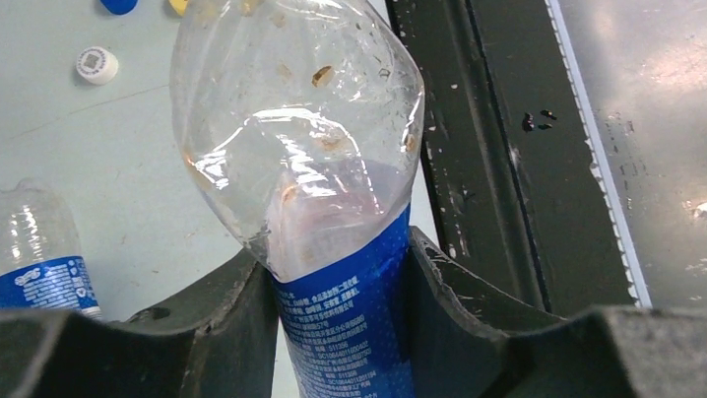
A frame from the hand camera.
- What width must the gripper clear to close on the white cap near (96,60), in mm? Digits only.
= 32
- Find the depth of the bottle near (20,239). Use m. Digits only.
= 0.292
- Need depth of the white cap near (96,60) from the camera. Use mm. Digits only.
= 351
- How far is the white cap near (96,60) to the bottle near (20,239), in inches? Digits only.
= 6.1
